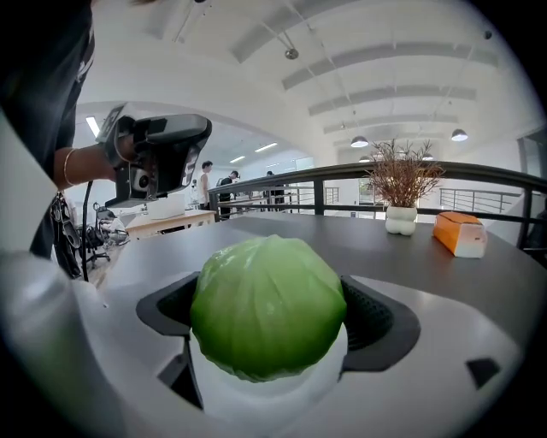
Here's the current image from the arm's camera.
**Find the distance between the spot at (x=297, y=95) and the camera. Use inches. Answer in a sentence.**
The range from the camera to the spot at (x=297, y=95) is 113.9 inches.

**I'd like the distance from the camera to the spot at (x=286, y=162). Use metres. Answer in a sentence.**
Relative to the camera, the spot at (x=286, y=162) sits at a depth of 5.549 metres.

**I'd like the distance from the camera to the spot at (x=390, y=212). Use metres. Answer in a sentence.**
The spot at (x=390, y=212) has a depth from the camera of 0.307 metres.

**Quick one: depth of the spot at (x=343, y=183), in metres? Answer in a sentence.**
From where the picture was taken, the spot at (x=343, y=183) is about 5.904 metres away.

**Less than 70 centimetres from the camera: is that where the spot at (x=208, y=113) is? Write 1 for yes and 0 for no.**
0

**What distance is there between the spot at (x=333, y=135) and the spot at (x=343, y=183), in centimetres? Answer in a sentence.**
The Euclidean distance from the spot at (x=333, y=135) to the spot at (x=343, y=183) measures 234.6 centimetres.

